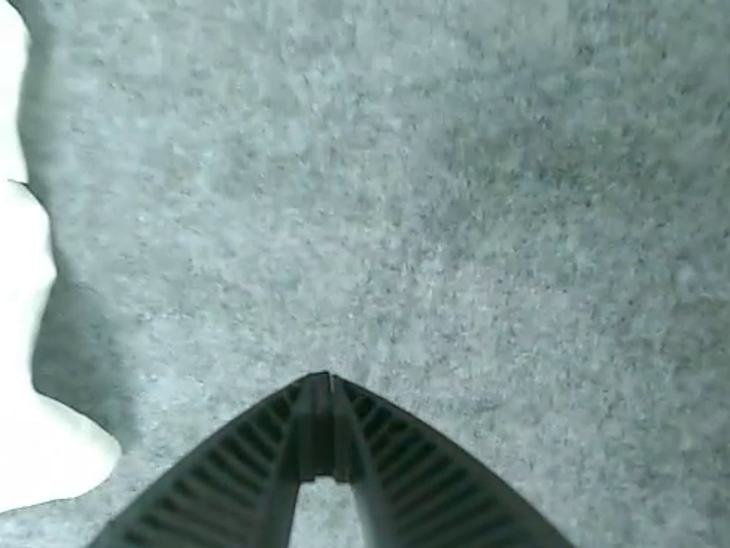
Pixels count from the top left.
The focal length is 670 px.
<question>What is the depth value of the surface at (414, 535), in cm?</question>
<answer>8.8</answer>
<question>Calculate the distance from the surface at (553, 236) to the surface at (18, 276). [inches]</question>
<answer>6.7</answer>
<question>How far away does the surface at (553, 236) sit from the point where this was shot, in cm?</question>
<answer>21.6</answer>
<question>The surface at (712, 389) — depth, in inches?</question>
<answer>8.7</answer>
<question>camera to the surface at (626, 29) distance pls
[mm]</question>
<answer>207</answer>
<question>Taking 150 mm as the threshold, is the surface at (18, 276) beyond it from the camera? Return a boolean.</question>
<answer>true</answer>
